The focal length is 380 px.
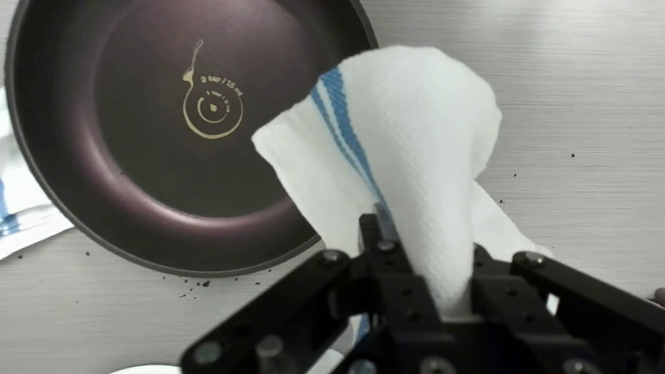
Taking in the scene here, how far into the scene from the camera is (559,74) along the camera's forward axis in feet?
1.291

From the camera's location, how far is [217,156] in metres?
0.388

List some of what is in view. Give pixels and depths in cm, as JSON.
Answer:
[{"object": "towel", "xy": [416, 114], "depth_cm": 12.8}]

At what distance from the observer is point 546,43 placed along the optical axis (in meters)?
0.386

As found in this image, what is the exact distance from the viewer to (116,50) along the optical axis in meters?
0.362

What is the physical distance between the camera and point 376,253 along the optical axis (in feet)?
0.413

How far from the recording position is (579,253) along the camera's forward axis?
0.440m

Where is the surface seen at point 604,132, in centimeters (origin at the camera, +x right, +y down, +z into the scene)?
(29.2, -6.0, 41.0)

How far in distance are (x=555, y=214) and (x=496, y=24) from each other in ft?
0.709

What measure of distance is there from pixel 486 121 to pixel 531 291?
68mm

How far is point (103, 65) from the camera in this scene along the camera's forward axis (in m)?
0.365

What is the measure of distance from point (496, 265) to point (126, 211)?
360 mm

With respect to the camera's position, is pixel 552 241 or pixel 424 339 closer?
pixel 424 339

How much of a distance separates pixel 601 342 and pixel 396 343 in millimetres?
64

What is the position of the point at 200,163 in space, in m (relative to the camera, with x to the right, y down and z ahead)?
(-0.134, -0.025, 0.388)

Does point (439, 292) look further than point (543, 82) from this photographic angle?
No

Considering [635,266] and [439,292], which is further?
[635,266]

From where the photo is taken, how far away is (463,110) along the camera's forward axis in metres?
0.134
